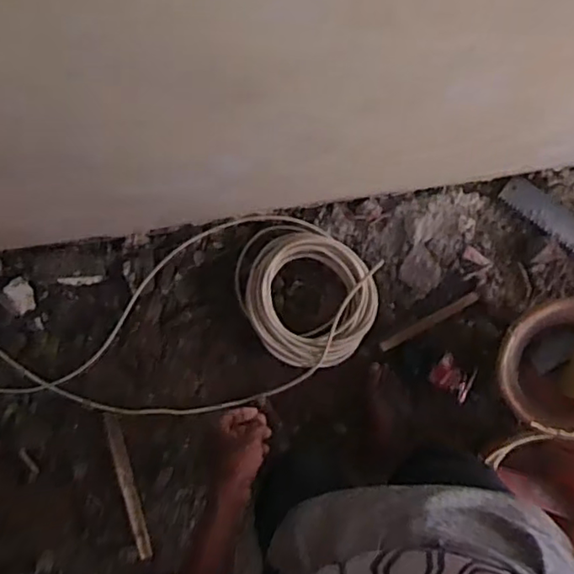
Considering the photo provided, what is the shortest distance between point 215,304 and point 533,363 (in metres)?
0.73

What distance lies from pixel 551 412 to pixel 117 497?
98.8 cm

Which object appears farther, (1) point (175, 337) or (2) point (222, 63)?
(1) point (175, 337)

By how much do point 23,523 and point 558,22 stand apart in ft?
4.85

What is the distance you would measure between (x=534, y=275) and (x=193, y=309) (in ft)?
2.61

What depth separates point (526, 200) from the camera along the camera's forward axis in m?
1.42

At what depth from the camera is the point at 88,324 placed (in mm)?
1473

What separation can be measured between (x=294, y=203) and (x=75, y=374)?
655mm

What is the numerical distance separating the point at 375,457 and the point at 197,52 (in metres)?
1.05

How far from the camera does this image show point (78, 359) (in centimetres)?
147.6

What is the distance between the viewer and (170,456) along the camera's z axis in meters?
1.46

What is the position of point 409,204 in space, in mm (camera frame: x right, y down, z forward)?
(287, -192, 1435)

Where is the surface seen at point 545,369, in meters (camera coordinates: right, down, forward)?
(0.558, 0.177, 1.329)

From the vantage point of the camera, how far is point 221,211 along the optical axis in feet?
4.79

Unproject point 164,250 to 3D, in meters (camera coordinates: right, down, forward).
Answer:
(-0.290, -0.087, 1.474)

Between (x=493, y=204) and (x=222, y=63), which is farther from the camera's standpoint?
(x=493, y=204)

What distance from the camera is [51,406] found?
4.763 feet

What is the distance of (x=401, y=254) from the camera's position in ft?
4.72

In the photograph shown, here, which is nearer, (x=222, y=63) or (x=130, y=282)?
(x=222, y=63)

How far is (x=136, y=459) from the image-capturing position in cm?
145.2

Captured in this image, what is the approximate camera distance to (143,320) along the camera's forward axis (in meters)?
1.47
